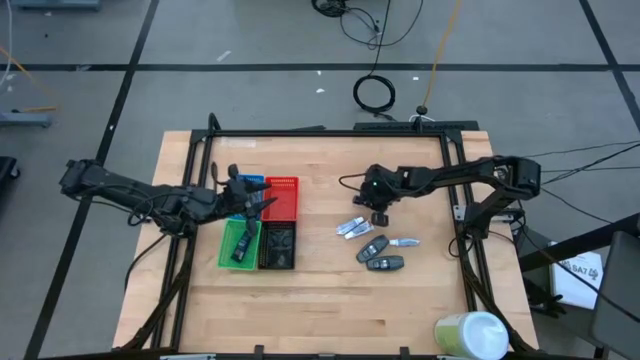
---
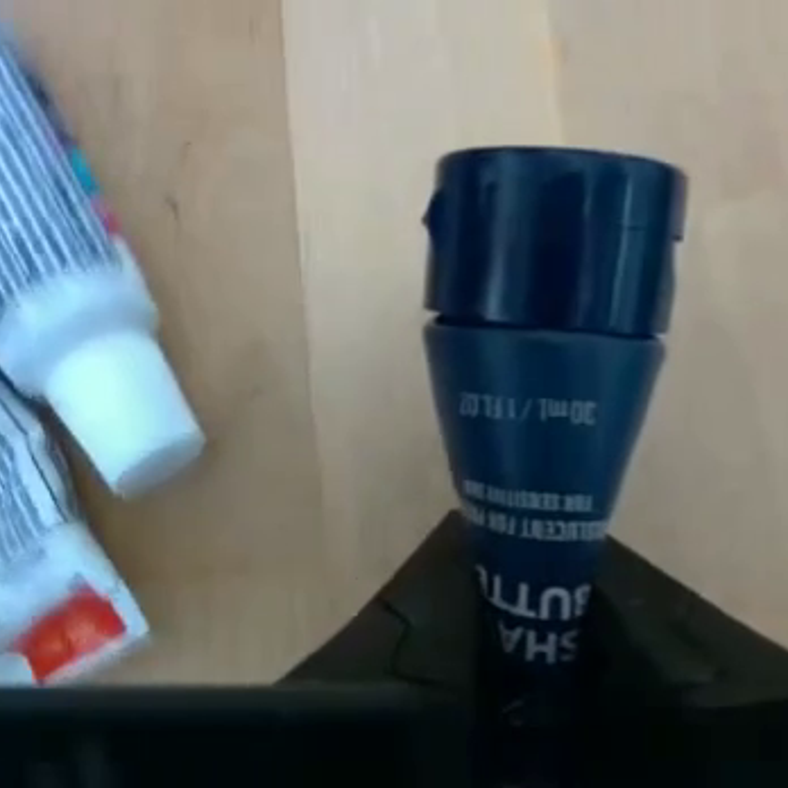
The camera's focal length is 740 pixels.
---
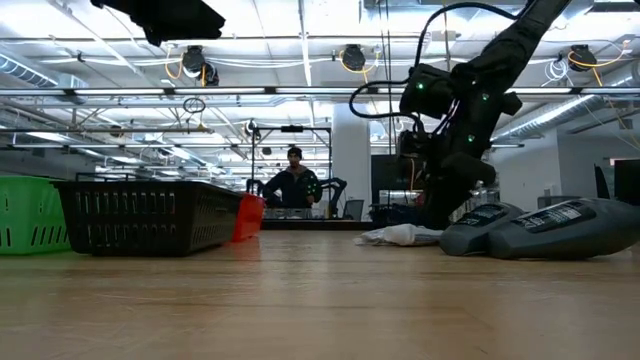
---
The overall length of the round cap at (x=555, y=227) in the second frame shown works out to 2.5 centimeters.
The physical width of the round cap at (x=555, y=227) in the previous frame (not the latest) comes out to 1.7 centimeters.
